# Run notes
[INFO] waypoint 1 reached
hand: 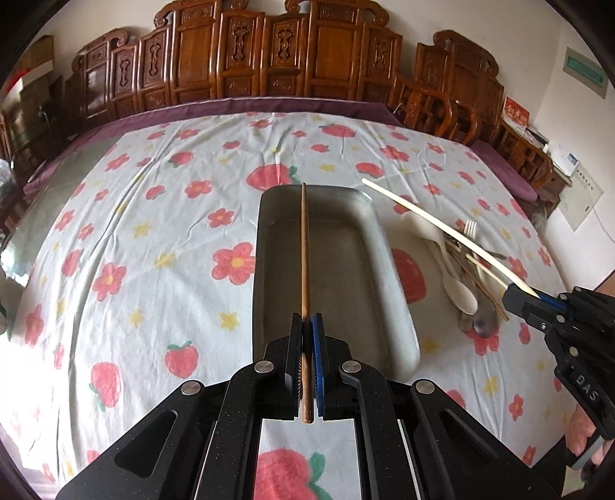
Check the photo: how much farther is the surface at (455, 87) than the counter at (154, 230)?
24.4 inches
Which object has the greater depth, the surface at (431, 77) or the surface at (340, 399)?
the surface at (431, 77)
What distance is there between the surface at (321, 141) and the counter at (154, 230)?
13.8 inches
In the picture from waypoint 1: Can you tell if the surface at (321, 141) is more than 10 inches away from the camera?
yep
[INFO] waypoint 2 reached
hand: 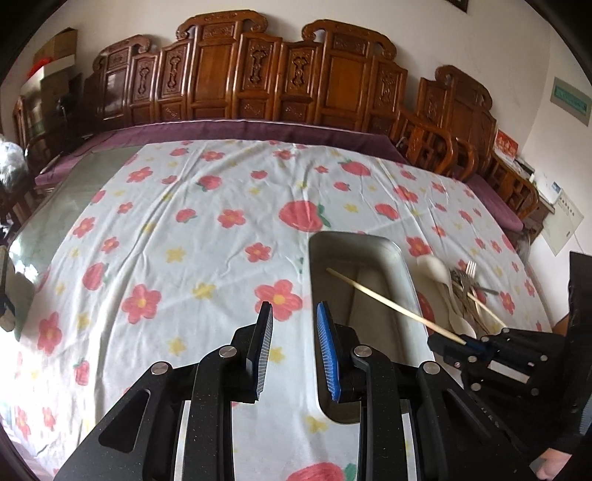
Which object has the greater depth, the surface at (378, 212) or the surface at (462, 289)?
the surface at (378, 212)
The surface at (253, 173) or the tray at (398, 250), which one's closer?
the tray at (398, 250)
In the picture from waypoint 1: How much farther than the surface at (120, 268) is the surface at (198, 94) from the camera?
26.5 inches
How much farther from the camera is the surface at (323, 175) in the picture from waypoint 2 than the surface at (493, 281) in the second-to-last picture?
7.9 inches
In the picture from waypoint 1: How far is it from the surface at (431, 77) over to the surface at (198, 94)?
49.7 inches
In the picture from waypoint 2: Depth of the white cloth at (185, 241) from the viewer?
11.9 inches
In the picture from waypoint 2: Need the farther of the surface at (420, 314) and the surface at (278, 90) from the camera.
the surface at (278, 90)
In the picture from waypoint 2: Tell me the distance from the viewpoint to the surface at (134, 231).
11.8 inches
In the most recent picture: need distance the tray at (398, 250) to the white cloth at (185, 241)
11.5 inches
